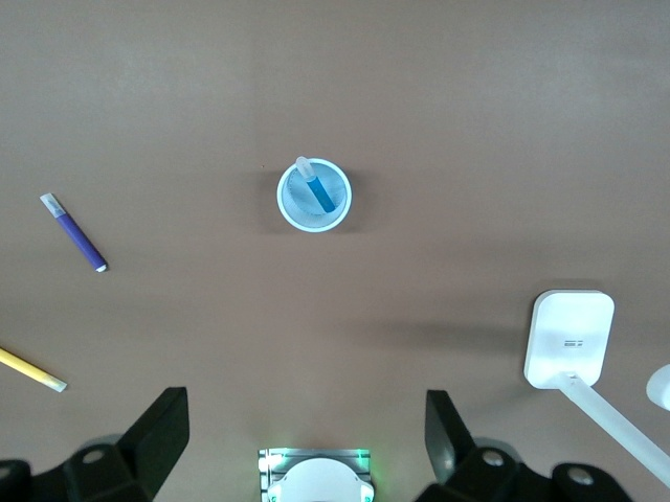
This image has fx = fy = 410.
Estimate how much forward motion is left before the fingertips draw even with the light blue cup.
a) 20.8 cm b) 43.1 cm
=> b
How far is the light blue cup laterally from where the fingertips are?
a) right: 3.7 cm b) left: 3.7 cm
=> b
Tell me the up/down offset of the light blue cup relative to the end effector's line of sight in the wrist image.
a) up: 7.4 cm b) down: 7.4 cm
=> a
